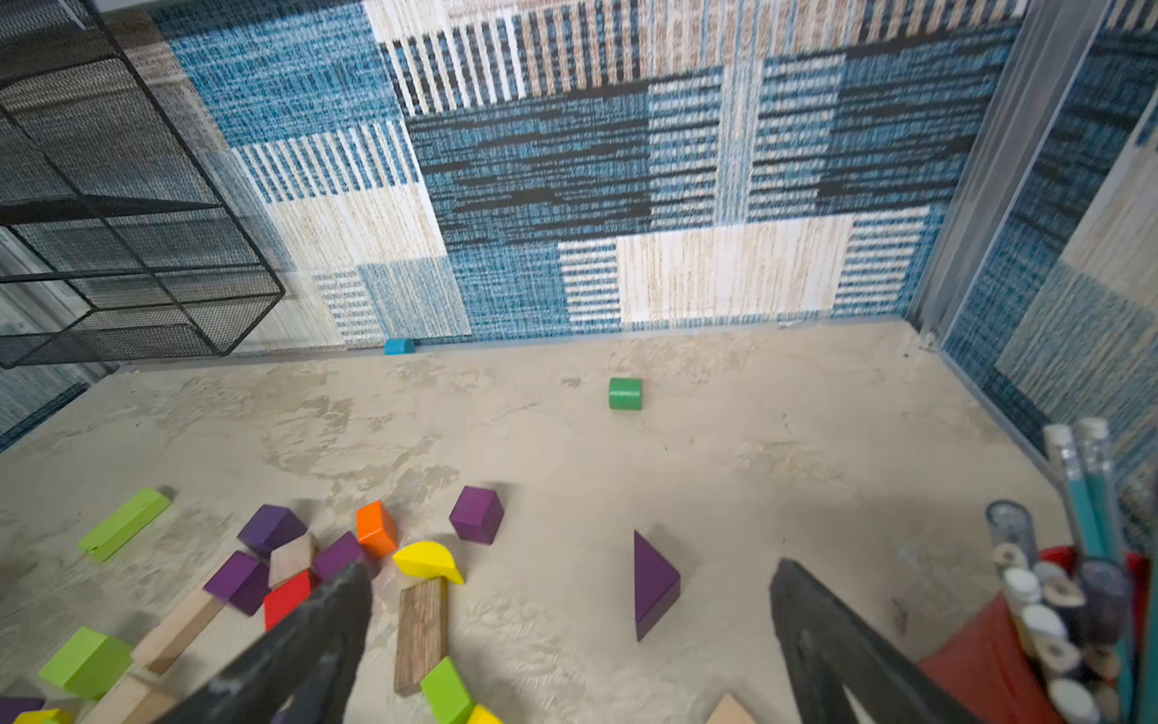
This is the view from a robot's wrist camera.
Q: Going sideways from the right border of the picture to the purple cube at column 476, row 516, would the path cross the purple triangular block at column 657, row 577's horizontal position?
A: yes
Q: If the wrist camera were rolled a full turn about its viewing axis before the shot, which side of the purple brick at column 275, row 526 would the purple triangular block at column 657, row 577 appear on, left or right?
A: right
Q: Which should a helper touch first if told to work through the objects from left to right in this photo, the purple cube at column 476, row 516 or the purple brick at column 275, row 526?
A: the purple brick
